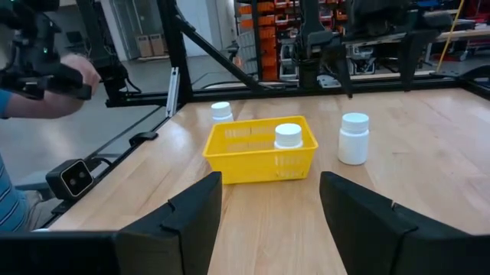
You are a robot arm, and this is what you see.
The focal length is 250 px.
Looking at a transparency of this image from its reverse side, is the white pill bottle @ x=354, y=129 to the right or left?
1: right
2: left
2
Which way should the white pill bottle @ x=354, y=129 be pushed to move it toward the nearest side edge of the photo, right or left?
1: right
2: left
1
